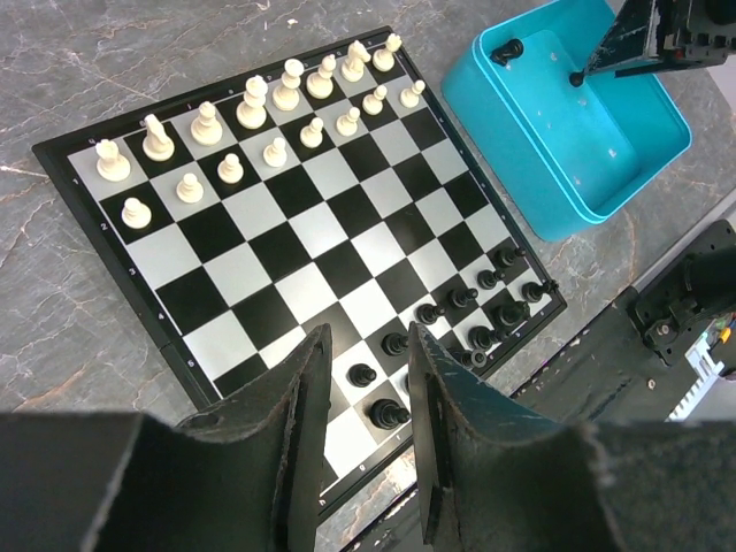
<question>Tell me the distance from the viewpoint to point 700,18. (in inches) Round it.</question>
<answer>13 in</answer>
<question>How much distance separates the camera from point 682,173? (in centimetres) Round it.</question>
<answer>51 cm</answer>
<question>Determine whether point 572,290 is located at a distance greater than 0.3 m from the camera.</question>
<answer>yes</answer>
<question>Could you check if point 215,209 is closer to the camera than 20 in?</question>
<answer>yes</answer>
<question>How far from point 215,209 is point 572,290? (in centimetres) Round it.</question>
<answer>31 cm</answer>
